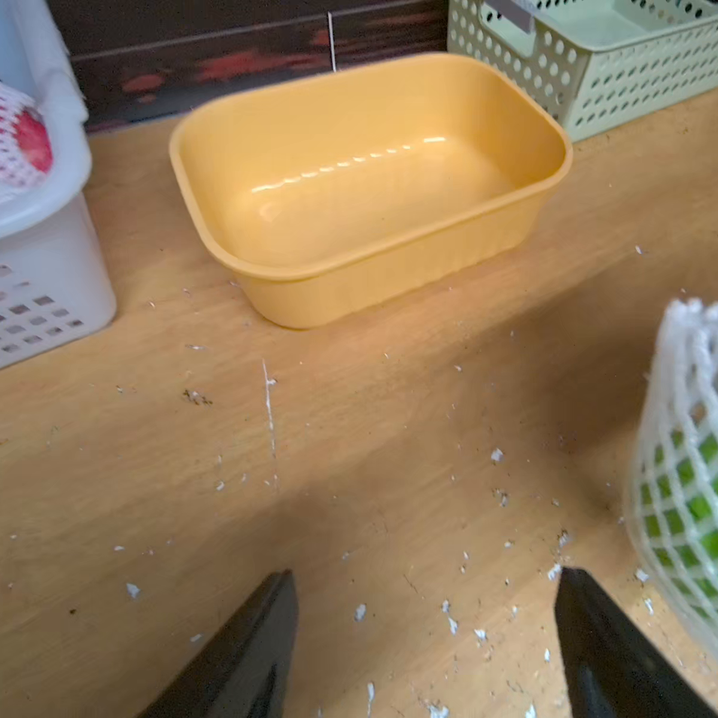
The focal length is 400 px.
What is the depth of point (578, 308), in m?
0.29
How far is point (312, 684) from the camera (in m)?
0.18
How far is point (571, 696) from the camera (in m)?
0.09
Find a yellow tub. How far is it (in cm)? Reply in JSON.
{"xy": [359, 180], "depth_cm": 32.5}
